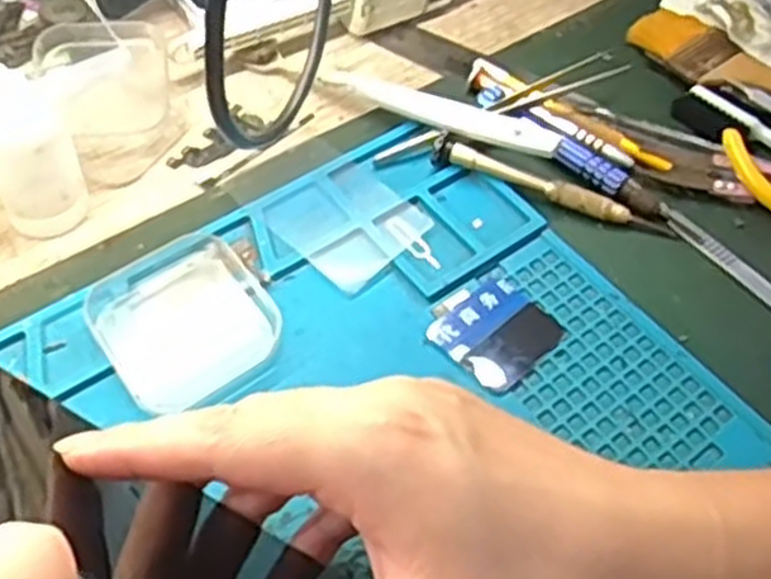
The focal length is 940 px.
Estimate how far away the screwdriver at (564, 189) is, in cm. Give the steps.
Edge pixels: (436, 147), (673, 236)
Real size across the view ≈ 11.7 cm
Size in the image = √((673 - 436)² + (236 - 147)²) = 253 px
Depth = focal length × real size / size in the image = 940 × 11.7 / 253 = 43.5 cm
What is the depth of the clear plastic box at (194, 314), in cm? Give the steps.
Edge pixels: (113, 371), (259, 279)
Real size across the view ≈ 6.9 cm
Size in the image = √((259 - 113)² + (371 - 279)²) = 173 px
Depth = focal length × real size / size in the image = 940 × 6.9 / 173 = 37.5 cm
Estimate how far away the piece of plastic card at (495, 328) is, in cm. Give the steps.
Edge pixels: (447, 298), (532, 371)
Real size across the view ≈ 4.6 cm
Size in the image = √((532 - 447)² + (371 - 298)²) = 112 px
Depth = focal length × real size / size in the image = 940 × 4.6 / 112 = 38.6 cm
